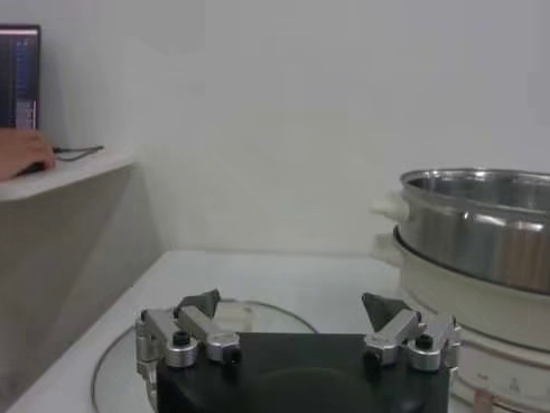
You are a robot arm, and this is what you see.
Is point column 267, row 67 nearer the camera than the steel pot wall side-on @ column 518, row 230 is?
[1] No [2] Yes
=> [1] No
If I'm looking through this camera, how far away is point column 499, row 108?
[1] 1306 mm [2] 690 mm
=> [2] 690 mm
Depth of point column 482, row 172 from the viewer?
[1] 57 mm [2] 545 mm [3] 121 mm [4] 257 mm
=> [2] 545 mm
